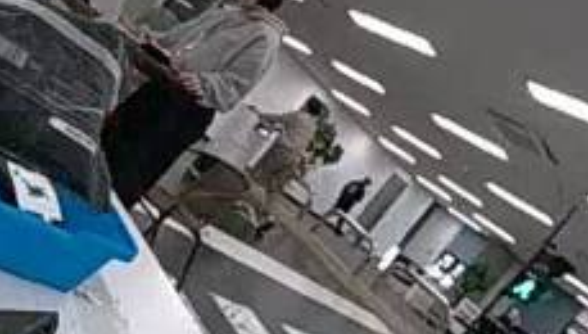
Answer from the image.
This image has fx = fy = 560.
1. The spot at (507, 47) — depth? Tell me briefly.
Roughly 14.2ft from the viewpoint.
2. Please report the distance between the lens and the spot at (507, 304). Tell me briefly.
About 22.9ft.
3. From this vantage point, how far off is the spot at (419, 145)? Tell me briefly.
About 22.5ft from the camera.
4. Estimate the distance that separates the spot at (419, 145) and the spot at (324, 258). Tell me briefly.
It comes to 5.9ft.
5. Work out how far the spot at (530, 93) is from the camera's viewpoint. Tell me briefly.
Depth: 15.8ft.
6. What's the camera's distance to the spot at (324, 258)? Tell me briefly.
It's roughly 21.5ft from the lens.
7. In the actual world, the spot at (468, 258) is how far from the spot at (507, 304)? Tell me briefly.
Straight line: 2.5ft.
